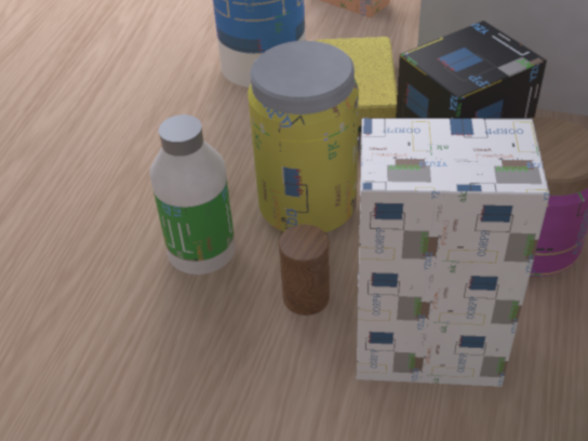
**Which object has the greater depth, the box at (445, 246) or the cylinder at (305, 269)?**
The cylinder

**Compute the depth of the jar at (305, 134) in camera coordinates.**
559 millimetres

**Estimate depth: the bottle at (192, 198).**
557 millimetres

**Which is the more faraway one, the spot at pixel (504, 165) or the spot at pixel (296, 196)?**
The spot at pixel (296, 196)

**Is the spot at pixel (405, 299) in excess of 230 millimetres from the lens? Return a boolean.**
True

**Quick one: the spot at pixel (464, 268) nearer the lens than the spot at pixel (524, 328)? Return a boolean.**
True

